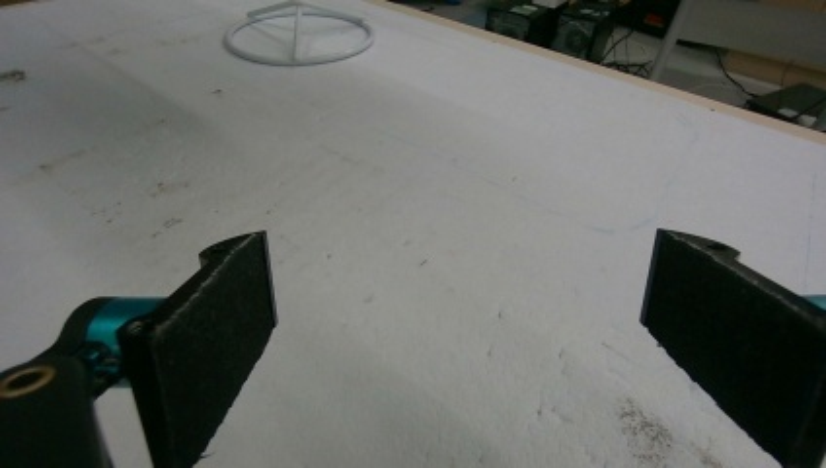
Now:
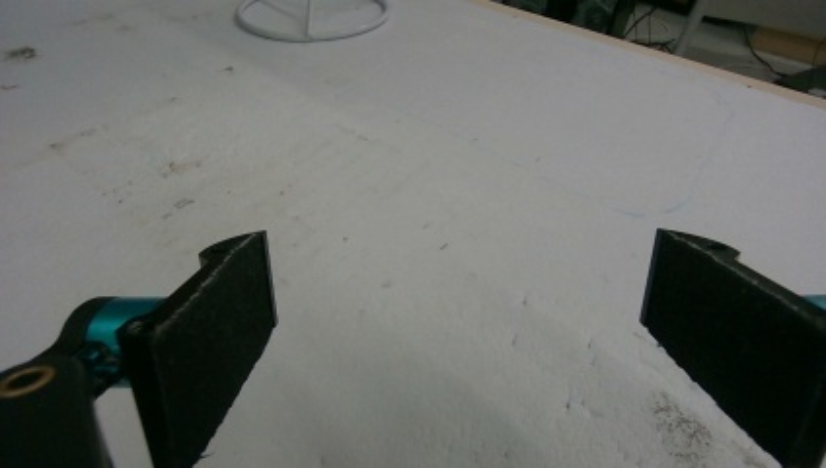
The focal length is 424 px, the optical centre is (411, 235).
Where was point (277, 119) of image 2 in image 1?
[264, 141]
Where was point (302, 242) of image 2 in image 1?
[288, 259]
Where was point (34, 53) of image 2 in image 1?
[23, 76]
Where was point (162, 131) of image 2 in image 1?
[151, 152]
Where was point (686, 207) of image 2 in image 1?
[653, 223]
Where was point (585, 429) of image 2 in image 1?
[555, 434]
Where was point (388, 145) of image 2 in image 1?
[371, 165]
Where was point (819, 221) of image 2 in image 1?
[773, 235]
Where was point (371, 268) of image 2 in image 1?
[353, 283]
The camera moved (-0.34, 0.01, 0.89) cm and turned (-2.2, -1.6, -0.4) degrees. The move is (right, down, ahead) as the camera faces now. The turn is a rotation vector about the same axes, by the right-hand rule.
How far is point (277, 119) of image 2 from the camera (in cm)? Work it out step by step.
Match in image 1: (264, 141)
Lens distortion: small
With the camera's turn undone = (264, 141) rotated by (2.2, 1.6, 0.4) degrees = (277, 124)
Parallax in y = 124 − 119 = 5 px, too small to triangulate
Depth ≈ 25.3 cm
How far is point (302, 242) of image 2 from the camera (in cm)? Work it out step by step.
Match in image 1: (288, 259)
Lens distortion: small
With the camera's turn undone = (288, 259) rotated by (2.2, 1.6, 0.4) degrees = (301, 242)
Parallax in x = 301 − 302 = -1 px, too small to triangulate
Depth ≈ 18.3 cm
